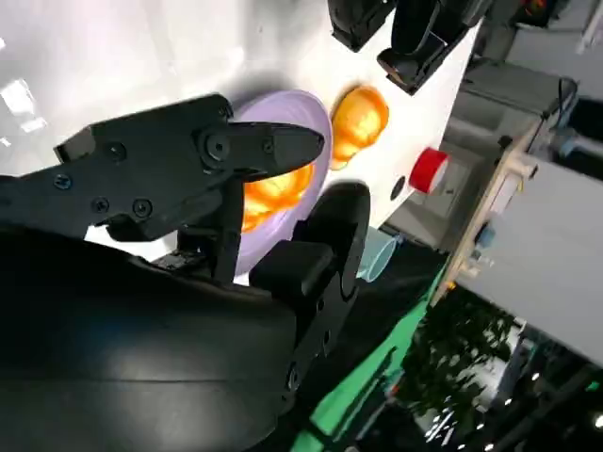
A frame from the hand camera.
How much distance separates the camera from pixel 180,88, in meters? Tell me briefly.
I'd say 0.25 metres.
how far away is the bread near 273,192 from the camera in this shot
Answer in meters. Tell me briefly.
The bread near 273,192 sits about 0.32 metres away.
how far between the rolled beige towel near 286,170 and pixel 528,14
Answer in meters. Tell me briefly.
I can't answer that: there isn't a rolled beige towel in the photo.
